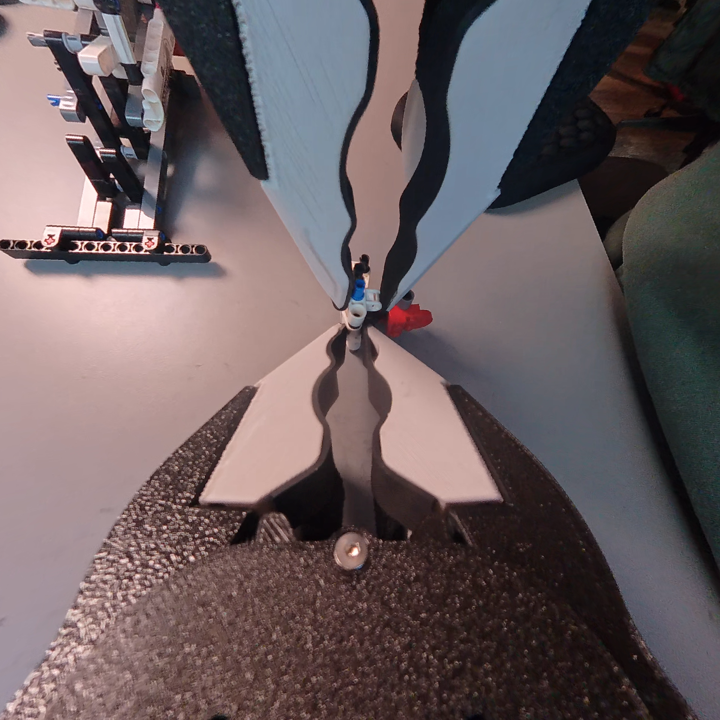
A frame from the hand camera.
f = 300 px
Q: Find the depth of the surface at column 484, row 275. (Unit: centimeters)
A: The camera is 20.3 centimeters from the surface at column 484, row 275.
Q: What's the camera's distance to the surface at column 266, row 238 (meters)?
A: I'd say 0.193 meters.
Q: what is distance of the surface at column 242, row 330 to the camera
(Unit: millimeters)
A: About 169 millimeters.
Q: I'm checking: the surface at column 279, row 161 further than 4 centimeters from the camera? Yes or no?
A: Yes
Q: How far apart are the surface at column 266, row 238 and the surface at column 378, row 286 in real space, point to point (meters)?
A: About 0.078 meters.
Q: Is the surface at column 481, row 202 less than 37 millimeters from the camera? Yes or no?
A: No
